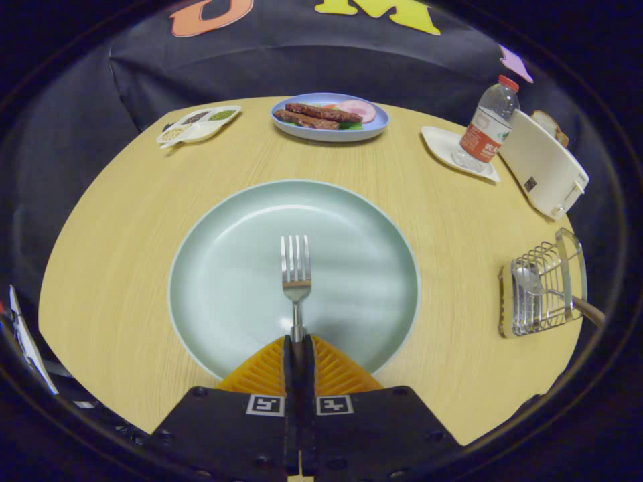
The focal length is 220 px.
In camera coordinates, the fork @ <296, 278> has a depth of 17.0 centimeters.
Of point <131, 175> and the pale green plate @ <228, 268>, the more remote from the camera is point <131, 175>.
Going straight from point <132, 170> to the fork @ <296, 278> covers 40.3 centimeters.
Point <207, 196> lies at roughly 22.8 centimeters from the camera.
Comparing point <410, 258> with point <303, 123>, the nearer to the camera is point <410, 258>.
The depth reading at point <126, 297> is 15.1 centimeters.
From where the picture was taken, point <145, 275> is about 16.8 centimeters away.
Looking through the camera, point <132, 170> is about 26.9 centimeters away.
